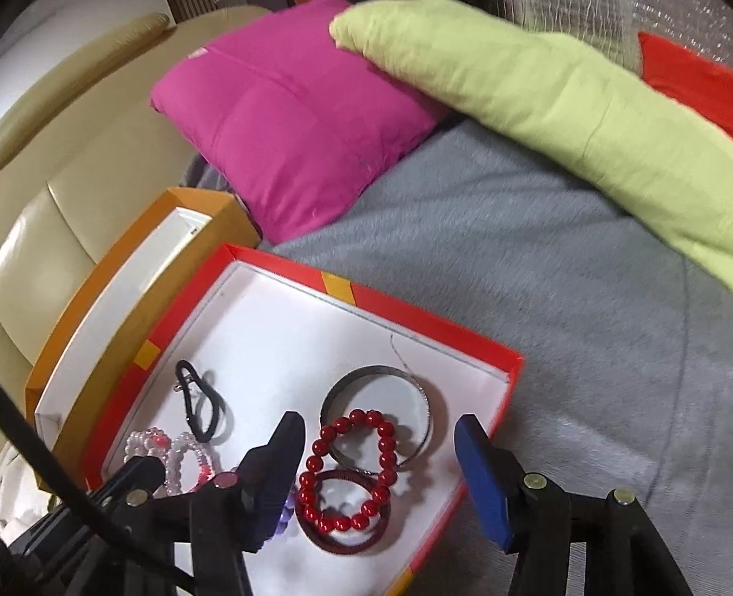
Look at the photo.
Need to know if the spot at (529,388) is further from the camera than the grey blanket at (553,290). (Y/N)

N

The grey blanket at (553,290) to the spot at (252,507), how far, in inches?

about 8.7 in

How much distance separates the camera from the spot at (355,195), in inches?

about 12.3 in

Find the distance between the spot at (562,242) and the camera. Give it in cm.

about 22.6 cm

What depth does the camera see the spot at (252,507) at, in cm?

about 6.4 cm

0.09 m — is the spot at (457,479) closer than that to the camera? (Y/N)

N

